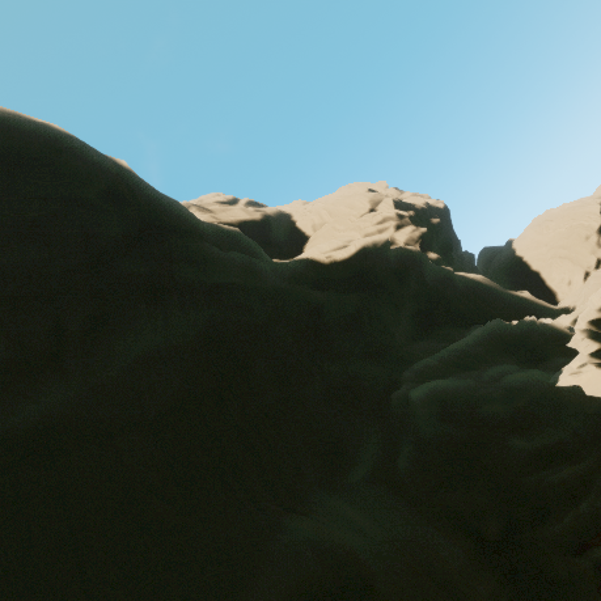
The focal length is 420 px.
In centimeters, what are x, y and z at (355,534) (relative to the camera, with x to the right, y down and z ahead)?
(191, 797, 1464)

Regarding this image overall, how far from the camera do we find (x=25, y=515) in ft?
41.7

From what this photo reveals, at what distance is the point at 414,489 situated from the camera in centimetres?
2055

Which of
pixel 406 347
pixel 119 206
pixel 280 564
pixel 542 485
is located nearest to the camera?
pixel 280 564

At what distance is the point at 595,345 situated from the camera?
450 inches

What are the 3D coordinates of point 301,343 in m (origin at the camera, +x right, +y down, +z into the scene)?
(0.12, 2.51, 25.02)

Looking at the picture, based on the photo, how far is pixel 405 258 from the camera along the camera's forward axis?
36.6 metres

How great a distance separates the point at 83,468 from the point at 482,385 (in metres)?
16.7

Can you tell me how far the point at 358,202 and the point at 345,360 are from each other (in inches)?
1341

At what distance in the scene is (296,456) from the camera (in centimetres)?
1846

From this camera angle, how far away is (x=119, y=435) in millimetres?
16311

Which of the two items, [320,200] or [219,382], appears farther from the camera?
[320,200]

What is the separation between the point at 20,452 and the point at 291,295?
51.1ft

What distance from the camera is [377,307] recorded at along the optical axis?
3039 centimetres

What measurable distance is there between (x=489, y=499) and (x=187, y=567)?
11927 mm

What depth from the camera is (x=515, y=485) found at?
666 inches

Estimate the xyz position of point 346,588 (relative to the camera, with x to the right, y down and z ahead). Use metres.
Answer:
(1.35, 8.26, 12.42)

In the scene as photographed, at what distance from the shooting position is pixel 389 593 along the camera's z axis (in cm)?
1306

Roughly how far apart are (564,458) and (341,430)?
29.5 feet

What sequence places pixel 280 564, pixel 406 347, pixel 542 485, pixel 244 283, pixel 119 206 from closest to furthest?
pixel 280 564 < pixel 542 485 < pixel 119 206 < pixel 244 283 < pixel 406 347

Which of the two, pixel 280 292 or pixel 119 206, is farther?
pixel 280 292

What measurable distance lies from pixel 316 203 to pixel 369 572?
2055 inches

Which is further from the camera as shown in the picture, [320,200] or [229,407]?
[320,200]
